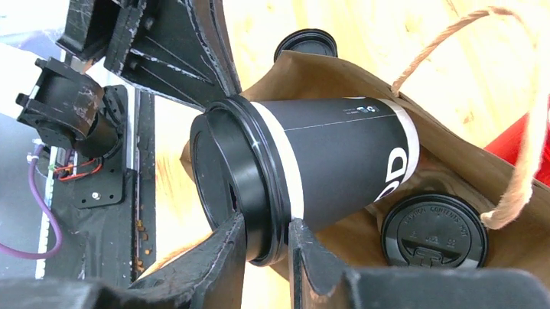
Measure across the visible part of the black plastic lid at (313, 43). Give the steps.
Real span ~ 8.3 cm
Endpoints: (278, 45), (335, 42)
Span in pixels = sqrt((335 - 278)**2 + (45 - 42)**2) = 57 px
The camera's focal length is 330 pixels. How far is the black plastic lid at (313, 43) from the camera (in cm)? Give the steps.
Distance from the camera = focal length * real span / span in pixels = 330 * 8.3 / 57 = 48.1 cm
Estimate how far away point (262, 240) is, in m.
0.143
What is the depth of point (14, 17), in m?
0.596
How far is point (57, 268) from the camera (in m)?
0.434
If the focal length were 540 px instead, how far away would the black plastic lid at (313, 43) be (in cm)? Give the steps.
Distance from the camera = focal length * real span / span in pixels = 540 * 8.3 / 57 = 78.6 cm
